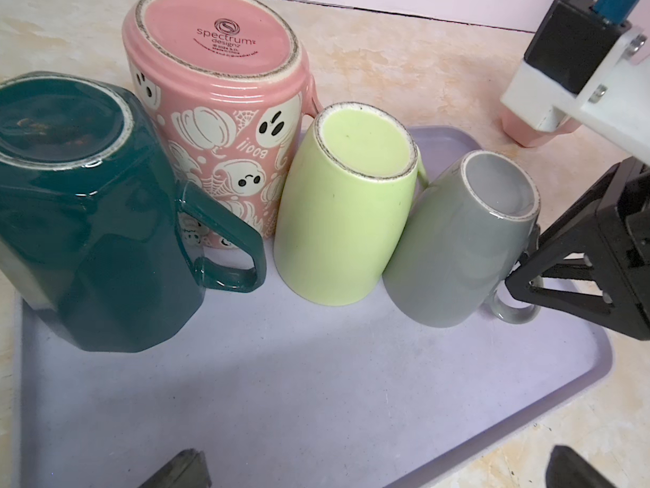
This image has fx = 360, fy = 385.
Query: A curtain drawn sideways across the camera's view hides the light green mug at x=344, y=212 sooner than the grey mug at x=459, y=249. Was it drawn from the left or right?
a) left
b) right
Result: a
Query: Does moving the grey mug at x=459, y=249 a short way to the left in the image take it farther from the light green mug at x=344, y=212?
a) no
b) yes
Result: a
